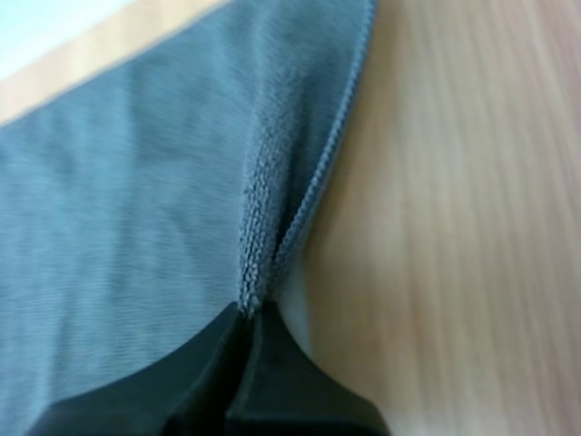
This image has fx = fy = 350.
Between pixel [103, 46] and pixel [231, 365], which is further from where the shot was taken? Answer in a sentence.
Of the pair pixel [231, 365] and pixel [103, 46], the one farther out is pixel [103, 46].
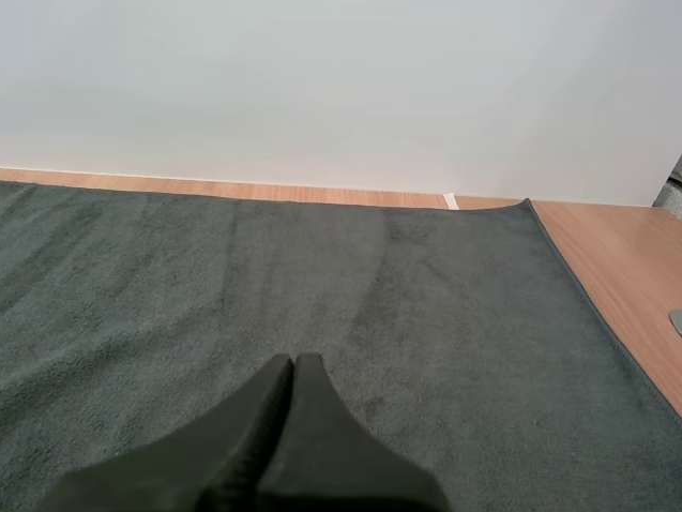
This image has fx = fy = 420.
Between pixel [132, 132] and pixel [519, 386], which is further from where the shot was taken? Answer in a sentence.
Of the pair pixel [519, 386] and pixel [132, 132], the one farther out is pixel [132, 132].
